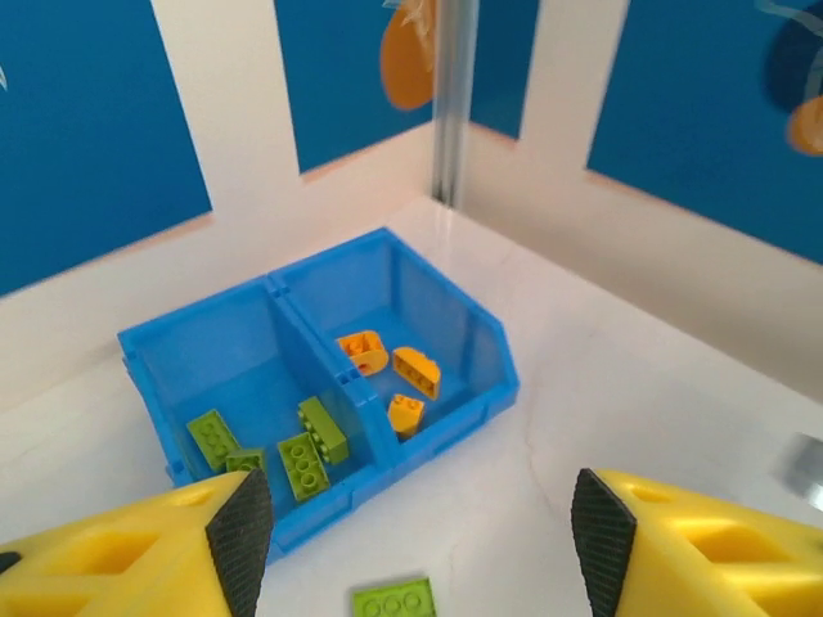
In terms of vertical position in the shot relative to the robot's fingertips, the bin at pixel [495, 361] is further up.
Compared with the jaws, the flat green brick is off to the left.
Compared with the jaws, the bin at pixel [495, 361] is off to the right.
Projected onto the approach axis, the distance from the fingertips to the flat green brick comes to 190 millimeters.
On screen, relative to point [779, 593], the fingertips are higher.
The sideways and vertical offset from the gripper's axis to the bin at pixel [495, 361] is 78 millimeters to the right and 194 millimeters down.
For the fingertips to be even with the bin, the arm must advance 361 millimeters.
